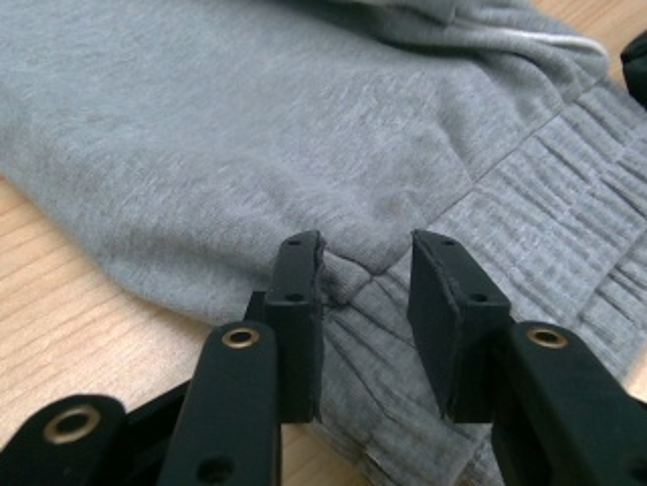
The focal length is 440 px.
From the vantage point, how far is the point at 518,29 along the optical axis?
167 mm

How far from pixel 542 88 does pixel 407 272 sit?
9.8cm

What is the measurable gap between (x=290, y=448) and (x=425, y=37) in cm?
15.3

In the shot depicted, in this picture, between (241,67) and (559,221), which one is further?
(241,67)

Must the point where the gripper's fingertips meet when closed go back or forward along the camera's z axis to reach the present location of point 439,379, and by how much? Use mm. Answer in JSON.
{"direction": "back", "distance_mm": 32}

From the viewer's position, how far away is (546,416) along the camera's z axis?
55mm

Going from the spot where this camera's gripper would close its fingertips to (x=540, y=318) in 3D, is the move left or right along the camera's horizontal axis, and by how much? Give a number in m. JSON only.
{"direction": "right", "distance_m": 0.040}

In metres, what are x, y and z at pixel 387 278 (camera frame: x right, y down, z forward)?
(0.016, 0.009, 0.109)

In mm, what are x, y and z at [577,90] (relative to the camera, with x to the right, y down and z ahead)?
(92, -55, 157)

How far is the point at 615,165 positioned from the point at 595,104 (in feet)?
0.099

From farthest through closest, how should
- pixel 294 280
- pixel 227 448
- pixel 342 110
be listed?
1. pixel 342 110
2. pixel 294 280
3. pixel 227 448

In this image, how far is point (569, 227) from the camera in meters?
0.120

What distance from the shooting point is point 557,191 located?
130 mm

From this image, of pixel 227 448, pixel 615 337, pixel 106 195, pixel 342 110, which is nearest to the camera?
pixel 227 448

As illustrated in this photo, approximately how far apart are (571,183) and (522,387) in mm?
93

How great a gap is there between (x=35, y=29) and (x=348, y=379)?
0.186 metres

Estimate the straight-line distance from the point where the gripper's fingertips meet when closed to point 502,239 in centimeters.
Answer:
3.9

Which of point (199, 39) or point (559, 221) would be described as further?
point (199, 39)

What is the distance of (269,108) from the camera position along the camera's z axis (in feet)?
0.529

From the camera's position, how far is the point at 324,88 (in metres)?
0.165

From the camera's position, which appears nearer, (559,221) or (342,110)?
(559,221)

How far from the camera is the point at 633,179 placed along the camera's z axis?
0.135m

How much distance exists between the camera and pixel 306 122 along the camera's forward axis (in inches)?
6.17

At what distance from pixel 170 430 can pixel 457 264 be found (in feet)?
0.191

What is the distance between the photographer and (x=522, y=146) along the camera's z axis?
143 millimetres

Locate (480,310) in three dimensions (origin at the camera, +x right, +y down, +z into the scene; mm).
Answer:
(26, 11, 73)

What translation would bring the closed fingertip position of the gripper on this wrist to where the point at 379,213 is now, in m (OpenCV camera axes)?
(0.006, -0.016, 0.010)
